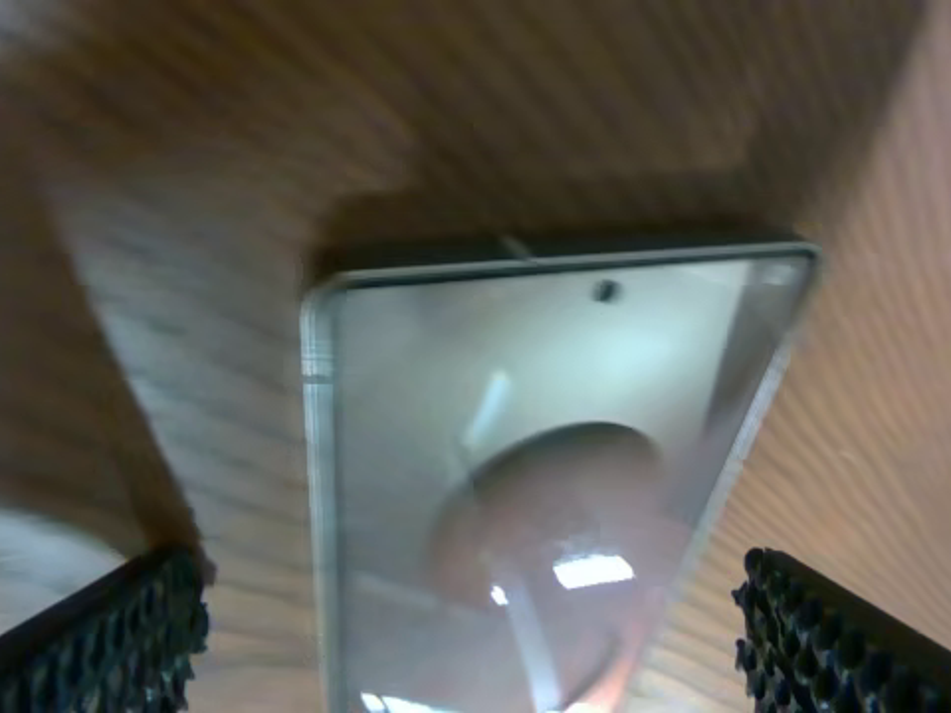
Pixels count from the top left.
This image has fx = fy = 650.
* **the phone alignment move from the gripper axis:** right by 10 millimeters and up by 28 millimeters
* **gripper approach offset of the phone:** 14 millimeters
